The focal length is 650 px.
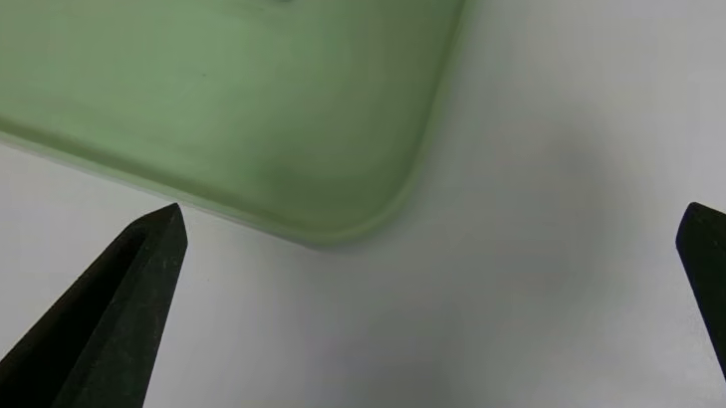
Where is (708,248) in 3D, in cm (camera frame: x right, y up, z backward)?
(5.5, -0.7, -10.2)

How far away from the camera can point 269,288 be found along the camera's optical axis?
226 millimetres

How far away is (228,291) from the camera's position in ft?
0.75

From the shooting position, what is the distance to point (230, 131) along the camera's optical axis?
233mm

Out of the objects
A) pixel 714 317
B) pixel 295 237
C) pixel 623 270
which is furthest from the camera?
pixel 295 237

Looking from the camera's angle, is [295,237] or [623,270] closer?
[623,270]

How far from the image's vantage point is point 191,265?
0.767 feet

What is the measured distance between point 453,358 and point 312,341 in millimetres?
49

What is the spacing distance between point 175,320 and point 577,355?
14.0cm

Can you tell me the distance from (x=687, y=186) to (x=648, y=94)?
0.03 m

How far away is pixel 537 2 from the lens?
8.45 inches

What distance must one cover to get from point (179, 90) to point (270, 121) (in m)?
0.04

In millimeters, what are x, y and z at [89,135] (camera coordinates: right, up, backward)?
(-103, 25, -247)

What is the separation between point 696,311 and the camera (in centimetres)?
19.4

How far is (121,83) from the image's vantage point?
245mm

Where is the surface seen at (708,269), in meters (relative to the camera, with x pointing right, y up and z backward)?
(0.055, -0.011, -0.102)

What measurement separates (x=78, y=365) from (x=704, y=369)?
181mm

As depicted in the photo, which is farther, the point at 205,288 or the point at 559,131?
the point at 205,288

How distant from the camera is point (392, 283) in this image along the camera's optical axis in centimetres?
21.6

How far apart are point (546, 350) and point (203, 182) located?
0.432 feet

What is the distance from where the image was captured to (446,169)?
0.22 metres

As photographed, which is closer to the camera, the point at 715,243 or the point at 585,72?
the point at 715,243

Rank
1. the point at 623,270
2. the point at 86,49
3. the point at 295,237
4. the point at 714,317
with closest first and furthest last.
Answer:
the point at 714,317 < the point at 623,270 < the point at 295,237 < the point at 86,49
